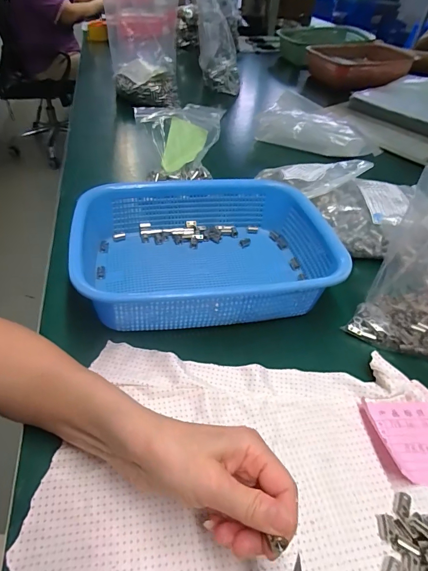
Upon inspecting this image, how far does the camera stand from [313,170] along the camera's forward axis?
57.2 cm

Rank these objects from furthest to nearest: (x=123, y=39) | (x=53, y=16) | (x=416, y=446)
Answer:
(x=53, y=16)
(x=123, y=39)
(x=416, y=446)

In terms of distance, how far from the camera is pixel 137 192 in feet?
1.50

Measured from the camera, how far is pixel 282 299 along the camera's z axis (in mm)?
372

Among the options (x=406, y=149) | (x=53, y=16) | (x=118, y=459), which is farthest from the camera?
(x=53, y=16)

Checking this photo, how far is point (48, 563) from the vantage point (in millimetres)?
238

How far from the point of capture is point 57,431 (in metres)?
0.28

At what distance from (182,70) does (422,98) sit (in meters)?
0.94

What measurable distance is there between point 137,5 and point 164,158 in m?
2.09

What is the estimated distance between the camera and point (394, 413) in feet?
1.10

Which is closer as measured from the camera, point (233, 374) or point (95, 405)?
point (95, 405)

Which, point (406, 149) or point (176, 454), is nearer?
point (176, 454)

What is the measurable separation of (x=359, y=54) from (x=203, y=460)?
1.36 m

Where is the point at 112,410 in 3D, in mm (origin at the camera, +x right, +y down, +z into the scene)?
(-70, 84, 247)

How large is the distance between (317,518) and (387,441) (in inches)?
3.62

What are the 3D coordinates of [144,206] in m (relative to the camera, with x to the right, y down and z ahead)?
(-0.094, -0.106, 0.475)

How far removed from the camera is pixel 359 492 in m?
0.30

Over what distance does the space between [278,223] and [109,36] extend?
125.7cm

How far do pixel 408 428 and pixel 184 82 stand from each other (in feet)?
5.27

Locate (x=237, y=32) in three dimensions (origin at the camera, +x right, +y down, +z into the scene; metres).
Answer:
(0.081, -0.922, 1.298)

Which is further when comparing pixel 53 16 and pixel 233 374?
pixel 53 16

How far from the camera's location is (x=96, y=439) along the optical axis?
255 millimetres

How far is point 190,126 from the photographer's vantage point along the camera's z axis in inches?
23.09
